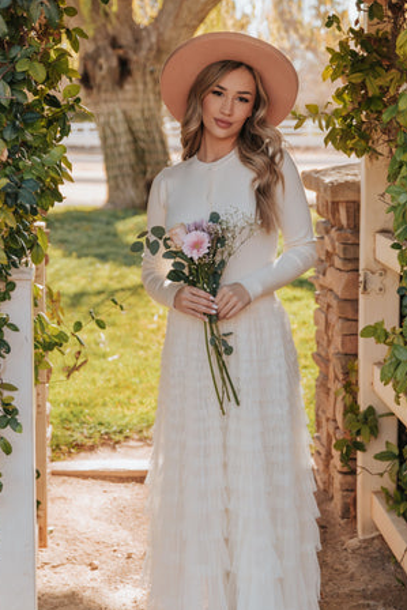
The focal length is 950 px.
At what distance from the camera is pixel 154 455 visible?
3.36 meters

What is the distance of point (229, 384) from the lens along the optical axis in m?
3.16

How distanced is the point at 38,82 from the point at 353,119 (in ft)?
5.14

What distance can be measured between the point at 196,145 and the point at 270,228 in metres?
0.42

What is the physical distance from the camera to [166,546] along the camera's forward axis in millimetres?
3261

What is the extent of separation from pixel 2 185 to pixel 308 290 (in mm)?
7262

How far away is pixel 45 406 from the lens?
164 inches

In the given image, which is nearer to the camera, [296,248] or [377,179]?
[296,248]

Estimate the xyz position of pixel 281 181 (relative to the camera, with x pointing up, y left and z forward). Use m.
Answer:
(0.42, -0.26, 3.22)

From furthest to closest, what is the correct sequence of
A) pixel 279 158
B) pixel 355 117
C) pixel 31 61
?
pixel 355 117 > pixel 279 158 > pixel 31 61

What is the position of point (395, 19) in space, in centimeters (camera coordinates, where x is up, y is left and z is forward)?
(106, -72, 351)

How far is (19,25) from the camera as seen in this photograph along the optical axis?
2.76 meters

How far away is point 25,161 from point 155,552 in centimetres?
142

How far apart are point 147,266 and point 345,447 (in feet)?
4.86

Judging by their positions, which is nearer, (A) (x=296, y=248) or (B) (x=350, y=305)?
(A) (x=296, y=248)

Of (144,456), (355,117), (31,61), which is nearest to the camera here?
(31,61)

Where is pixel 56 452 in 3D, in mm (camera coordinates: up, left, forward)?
(-892, 888, 5762)

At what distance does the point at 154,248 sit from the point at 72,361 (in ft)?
14.4

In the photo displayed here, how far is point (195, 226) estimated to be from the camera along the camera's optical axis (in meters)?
3.01

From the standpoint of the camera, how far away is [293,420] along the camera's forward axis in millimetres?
3278

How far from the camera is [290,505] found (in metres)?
3.21

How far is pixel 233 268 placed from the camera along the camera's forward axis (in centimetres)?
321

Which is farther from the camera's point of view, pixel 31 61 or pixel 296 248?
pixel 296 248
